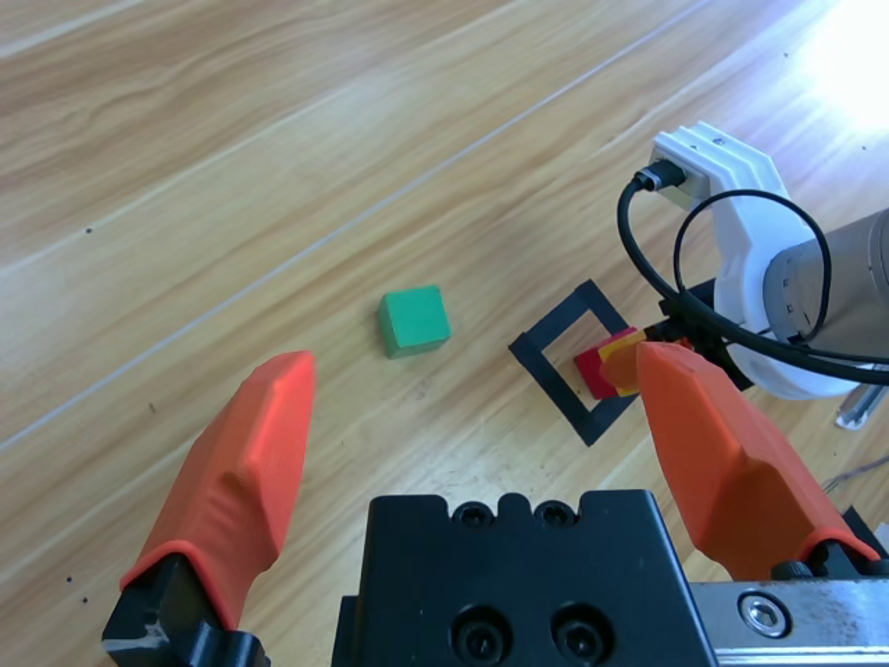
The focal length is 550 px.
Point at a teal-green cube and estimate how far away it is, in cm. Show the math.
Location: (414, 325)
Edge pixels: (407, 290), (420, 351)
Size in the image = √((420 − 407)² + (351 − 290)²) = 62 px
True size ≈ 4.4 cm
Distance from the camera = focal length × true size / size in the image = 550 × 4.4 / 62 = 39.0 cm
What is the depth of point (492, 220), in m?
0.46
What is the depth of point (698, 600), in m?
0.07
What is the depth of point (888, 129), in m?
0.63
